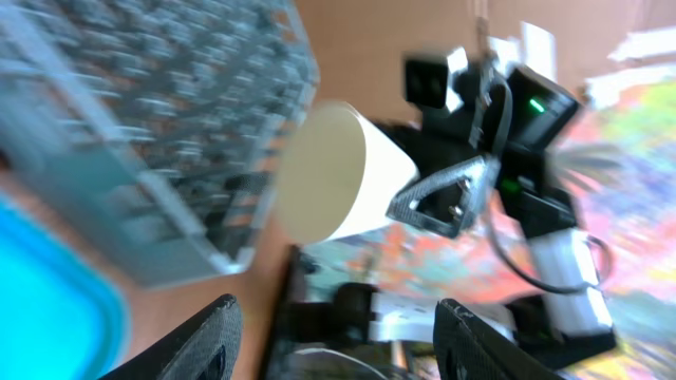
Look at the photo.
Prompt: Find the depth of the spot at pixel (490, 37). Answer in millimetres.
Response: about 836 millimetres

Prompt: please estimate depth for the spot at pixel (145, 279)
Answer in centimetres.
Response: about 32.8 centimetres

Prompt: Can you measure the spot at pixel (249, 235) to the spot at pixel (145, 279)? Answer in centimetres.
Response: about 10.6 centimetres

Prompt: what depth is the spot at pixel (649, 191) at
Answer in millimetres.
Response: about 1070 millimetres

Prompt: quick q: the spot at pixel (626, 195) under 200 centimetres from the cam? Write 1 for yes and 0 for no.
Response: 1

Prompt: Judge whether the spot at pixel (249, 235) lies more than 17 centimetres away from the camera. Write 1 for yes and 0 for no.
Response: 1

